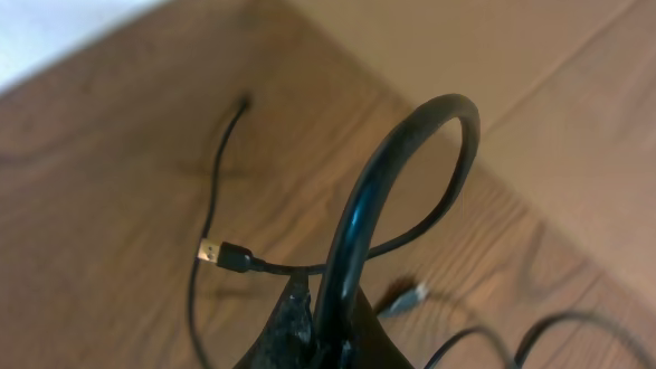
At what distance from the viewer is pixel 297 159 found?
1.365 feet

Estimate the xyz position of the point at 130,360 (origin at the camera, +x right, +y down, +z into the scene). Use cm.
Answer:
(-17.7, 15.7, 31.8)

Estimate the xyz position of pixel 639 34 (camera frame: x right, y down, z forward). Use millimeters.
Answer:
(228, -110, 270)

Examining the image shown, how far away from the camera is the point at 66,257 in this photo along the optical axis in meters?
0.34

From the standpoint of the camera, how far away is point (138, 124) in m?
0.40

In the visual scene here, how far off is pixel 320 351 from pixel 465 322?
1.200ft

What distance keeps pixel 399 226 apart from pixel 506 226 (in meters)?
0.13

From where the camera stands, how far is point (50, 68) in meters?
0.40

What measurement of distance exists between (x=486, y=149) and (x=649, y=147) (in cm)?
14.8

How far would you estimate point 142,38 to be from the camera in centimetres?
44.0

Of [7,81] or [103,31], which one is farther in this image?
[103,31]

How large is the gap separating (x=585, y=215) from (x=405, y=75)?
0.830 ft

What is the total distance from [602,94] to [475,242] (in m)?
0.19

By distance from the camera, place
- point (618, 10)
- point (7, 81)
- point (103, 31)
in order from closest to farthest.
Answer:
point (618, 10) < point (7, 81) < point (103, 31)

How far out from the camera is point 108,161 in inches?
14.92

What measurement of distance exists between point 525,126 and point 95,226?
453 mm

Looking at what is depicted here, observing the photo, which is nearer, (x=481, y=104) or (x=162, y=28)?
(x=481, y=104)

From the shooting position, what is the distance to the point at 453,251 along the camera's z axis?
40.6 centimetres

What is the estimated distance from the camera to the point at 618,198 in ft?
1.21

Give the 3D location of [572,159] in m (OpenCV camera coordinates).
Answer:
(0.248, -0.026, 0.374)

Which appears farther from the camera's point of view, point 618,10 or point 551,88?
point 551,88

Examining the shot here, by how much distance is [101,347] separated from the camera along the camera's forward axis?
1.042ft

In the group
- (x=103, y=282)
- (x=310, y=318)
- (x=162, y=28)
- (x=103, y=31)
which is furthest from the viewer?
(x=162, y=28)
